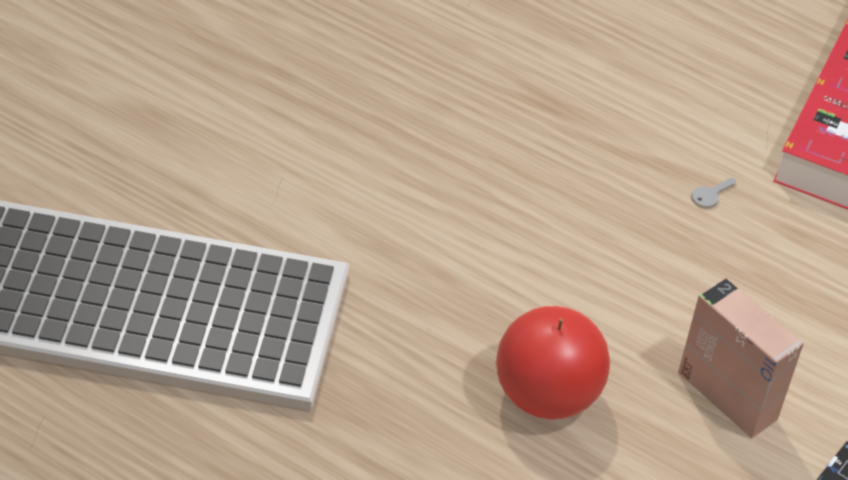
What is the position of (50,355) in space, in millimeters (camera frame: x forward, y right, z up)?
(1367, -260, -80)

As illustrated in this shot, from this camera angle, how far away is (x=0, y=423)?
52.68 inches

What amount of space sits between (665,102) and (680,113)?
1.6 cm

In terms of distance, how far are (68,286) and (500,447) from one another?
1.077ft

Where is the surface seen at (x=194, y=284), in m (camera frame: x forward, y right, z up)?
(1.414, -0.165, -0.032)

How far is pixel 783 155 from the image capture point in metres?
1.521

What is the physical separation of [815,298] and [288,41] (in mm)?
475

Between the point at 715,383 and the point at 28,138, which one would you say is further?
the point at 28,138

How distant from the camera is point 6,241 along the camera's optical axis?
1.424 metres

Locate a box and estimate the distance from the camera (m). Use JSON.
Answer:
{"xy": [739, 357], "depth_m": 1.339}

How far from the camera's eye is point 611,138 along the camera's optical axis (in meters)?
1.562

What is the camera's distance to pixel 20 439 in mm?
1331

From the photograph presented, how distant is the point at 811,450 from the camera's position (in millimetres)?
1370

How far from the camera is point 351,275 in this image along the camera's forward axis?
4.750 ft

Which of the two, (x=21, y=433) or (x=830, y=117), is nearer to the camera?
(x=21, y=433)

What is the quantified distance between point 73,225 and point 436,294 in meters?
0.270

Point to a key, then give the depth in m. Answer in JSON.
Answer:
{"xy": [710, 194], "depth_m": 1.523}

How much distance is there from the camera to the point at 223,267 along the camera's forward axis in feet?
4.666
